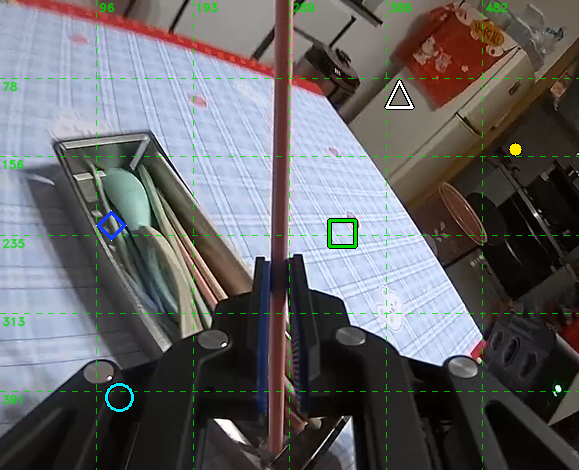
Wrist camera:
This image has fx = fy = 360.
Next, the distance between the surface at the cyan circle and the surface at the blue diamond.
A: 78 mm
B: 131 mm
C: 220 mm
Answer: C: 220 mm
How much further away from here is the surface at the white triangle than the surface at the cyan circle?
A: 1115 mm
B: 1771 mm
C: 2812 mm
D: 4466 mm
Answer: B: 1771 mm
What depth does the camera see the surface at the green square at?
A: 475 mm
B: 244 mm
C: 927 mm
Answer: A: 475 mm
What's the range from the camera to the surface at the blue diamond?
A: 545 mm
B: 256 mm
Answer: B: 256 mm
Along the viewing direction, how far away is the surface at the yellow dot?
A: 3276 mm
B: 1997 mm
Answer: A: 3276 mm
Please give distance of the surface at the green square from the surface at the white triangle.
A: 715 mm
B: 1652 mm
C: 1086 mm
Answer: B: 1652 mm
